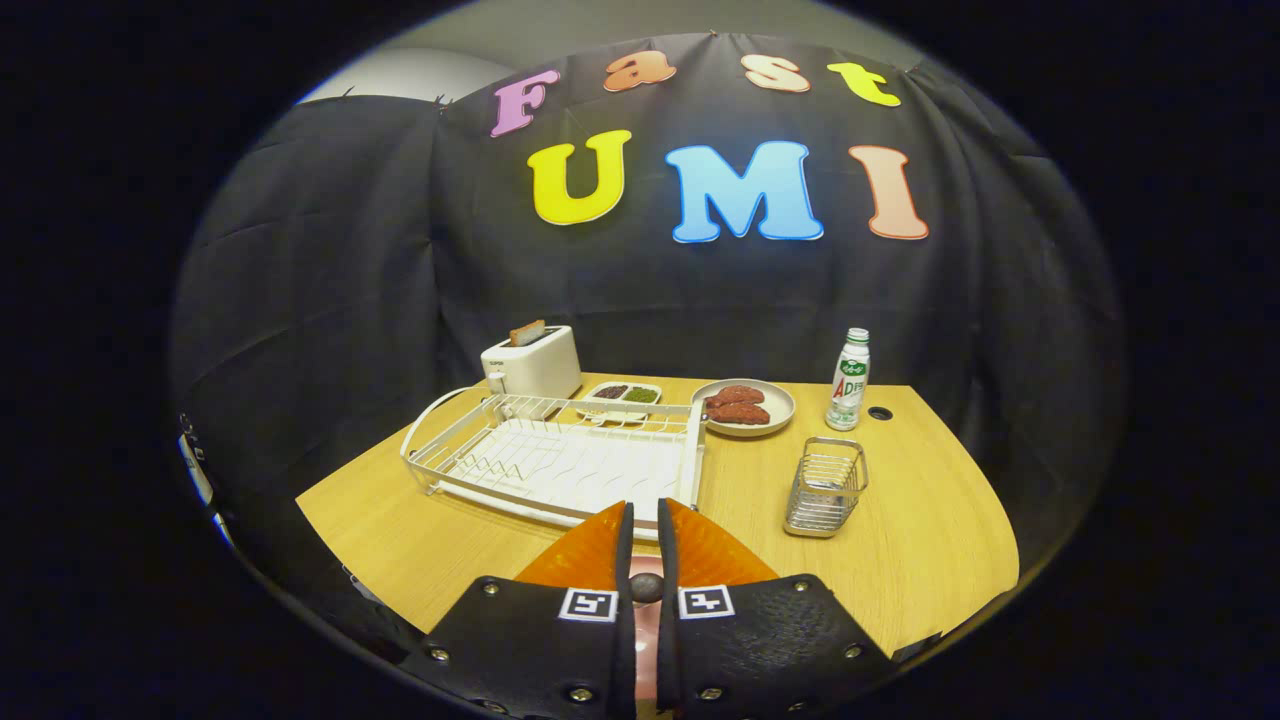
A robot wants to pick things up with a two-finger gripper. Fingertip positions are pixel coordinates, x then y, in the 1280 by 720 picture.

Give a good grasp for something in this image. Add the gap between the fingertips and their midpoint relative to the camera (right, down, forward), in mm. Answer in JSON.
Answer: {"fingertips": [[789, 462], [853, 453]], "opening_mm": 90, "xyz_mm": [206, 116, 339]}

